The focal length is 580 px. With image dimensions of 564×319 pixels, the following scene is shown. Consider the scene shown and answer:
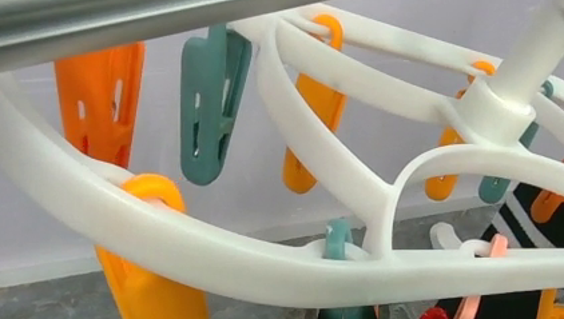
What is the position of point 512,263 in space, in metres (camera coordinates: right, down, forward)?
(0.057, 0.026, 0.136)

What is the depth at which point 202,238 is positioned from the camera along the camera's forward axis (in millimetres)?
100

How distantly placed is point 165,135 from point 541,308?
446mm

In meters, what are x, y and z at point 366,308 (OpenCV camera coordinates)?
(0.019, 0.033, 0.122)

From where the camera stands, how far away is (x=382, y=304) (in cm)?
11.9

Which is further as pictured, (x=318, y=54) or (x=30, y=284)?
(x=30, y=284)

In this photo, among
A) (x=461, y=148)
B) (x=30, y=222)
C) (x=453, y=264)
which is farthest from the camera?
(x=30, y=222)

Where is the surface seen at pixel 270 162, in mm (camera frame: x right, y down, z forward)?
(-11, 4, 666)

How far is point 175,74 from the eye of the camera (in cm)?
56.0

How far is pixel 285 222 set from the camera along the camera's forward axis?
2.412ft

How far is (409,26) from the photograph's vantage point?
0.582m

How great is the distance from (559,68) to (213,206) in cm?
45.1

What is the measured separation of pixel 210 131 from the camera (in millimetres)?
197

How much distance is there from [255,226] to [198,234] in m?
0.627

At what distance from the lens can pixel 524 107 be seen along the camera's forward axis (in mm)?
181

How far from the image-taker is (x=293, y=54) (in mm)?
182

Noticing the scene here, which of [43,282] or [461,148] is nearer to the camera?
[461,148]

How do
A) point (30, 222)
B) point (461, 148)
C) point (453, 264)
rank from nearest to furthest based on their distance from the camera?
point (453, 264), point (461, 148), point (30, 222)

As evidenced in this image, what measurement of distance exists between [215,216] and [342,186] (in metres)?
0.576

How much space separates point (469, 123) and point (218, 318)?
19.89 inches

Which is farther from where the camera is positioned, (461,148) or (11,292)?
(11,292)

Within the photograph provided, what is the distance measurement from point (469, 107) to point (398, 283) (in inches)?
3.42

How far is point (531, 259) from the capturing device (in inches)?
5.53
